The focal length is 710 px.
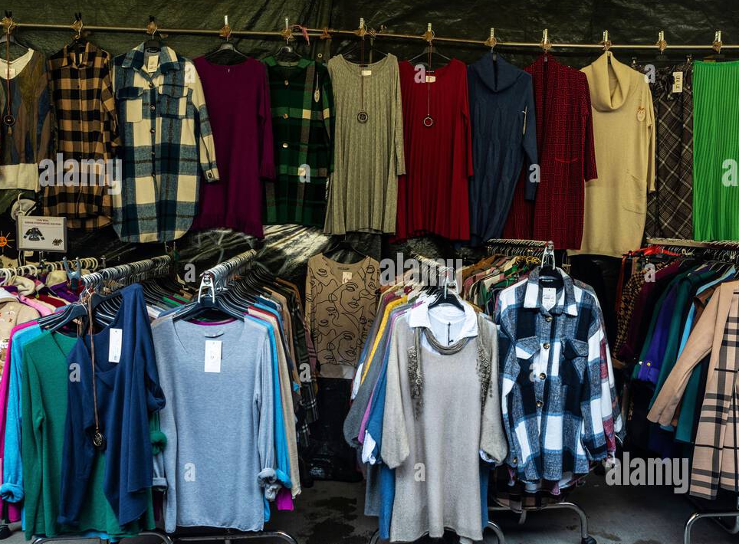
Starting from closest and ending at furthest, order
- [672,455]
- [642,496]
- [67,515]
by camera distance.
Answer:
[67,515] → [672,455] → [642,496]

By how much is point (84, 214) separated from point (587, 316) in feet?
9.49

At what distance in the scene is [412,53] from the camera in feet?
15.1

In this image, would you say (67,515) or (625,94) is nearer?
(67,515)

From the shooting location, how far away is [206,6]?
4507 mm

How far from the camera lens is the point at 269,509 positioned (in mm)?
2927

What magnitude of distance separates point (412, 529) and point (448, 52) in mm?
3048

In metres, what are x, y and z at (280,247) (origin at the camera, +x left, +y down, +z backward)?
(0.57, -0.16, -4.62)

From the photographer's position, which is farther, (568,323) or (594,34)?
(594,34)

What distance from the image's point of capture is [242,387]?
2864mm

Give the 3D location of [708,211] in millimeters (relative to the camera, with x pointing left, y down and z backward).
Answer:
(-2131, -380, -4347)

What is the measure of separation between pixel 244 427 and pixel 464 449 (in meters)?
0.92

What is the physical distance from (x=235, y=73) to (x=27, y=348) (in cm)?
218

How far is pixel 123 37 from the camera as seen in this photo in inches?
177

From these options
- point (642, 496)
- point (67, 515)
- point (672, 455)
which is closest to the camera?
point (67, 515)

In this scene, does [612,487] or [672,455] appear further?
[612,487]

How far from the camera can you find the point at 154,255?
184 inches

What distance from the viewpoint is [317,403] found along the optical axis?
452cm

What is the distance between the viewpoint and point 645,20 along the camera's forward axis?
465 centimetres

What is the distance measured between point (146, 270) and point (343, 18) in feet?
7.06

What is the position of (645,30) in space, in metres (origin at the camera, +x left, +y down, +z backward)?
(-1.82, -1.59, -4.65)

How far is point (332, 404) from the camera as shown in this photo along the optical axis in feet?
14.9

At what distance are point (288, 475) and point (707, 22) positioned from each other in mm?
3995
